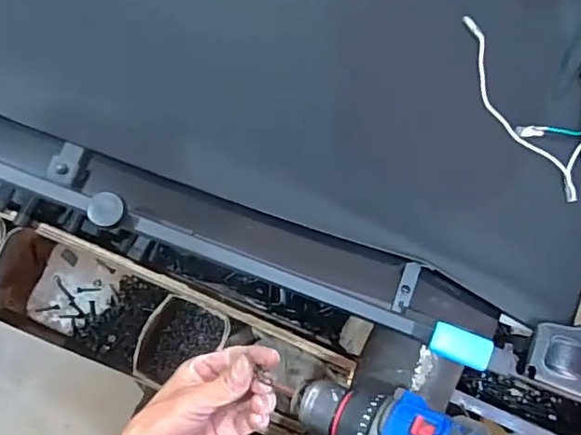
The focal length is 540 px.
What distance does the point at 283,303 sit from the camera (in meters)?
0.83

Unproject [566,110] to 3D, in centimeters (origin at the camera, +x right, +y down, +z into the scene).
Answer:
(28.0, -10.8, 53.7)

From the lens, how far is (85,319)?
0.79 m

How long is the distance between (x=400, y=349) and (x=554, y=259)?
0.587 ft

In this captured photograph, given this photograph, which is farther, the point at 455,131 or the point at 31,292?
the point at 31,292

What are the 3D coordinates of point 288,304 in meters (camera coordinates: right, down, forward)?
(-0.001, 0.136, 0.832)

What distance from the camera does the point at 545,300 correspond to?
51.6cm

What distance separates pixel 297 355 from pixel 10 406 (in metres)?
0.89

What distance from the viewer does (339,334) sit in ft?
2.65

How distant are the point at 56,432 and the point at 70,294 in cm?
73.9

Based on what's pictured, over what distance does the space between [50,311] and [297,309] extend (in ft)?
1.18

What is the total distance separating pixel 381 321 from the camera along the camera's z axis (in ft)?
1.59

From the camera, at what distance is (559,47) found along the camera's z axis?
1.797 ft

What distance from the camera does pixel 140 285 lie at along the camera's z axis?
79.1 centimetres

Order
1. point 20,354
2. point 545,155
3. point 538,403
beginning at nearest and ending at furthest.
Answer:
point 545,155, point 538,403, point 20,354

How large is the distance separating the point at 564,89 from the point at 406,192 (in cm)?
19.2

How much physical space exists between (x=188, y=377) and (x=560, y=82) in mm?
463

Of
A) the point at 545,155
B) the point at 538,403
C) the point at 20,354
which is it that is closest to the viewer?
the point at 545,155

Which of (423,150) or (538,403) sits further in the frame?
(538,403)

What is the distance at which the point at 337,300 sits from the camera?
1.614 feet

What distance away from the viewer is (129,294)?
2.600 ft

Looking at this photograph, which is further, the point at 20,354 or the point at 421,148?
the point at 20,354

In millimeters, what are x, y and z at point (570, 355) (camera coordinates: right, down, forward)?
(260, 128, 479)
